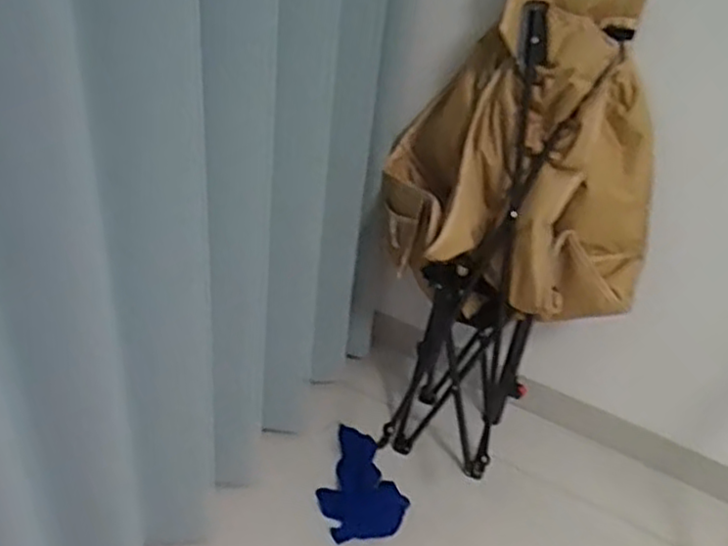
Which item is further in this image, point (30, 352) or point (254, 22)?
point (30, 352)

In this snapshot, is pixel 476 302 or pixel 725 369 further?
pixel 725 369

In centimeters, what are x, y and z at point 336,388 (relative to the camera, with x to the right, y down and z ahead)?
(-6.3, 26.3, 164.9)

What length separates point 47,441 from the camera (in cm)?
112.3

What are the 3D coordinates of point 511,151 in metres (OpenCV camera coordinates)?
(0.254, -0.210, 1.241)

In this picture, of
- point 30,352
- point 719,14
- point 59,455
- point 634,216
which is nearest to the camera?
point 30,352

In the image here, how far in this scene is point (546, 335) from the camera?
1.821m

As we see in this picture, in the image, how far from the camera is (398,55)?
1360mm

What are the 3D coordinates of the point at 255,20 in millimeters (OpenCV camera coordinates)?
(-138, -323, 921)

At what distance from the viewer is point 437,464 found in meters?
1.558

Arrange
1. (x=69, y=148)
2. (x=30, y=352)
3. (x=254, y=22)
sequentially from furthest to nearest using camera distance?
(x=30, y=352) → (x=254, y=22) → (x=69, y=148)

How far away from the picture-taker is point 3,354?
1.009 meters

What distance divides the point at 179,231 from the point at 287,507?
658 mm

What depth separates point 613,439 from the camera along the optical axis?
1531 mm

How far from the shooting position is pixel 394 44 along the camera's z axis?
133.6 cm

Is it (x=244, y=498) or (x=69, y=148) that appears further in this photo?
(x=244, y=498)

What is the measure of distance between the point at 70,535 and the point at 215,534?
255 millimetres

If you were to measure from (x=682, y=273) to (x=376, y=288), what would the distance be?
0.712 m

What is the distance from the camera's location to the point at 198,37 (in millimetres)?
804

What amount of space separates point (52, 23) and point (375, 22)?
0.679 meters

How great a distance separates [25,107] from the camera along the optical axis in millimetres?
745

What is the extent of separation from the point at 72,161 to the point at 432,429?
981 mm

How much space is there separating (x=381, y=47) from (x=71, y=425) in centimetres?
82.7
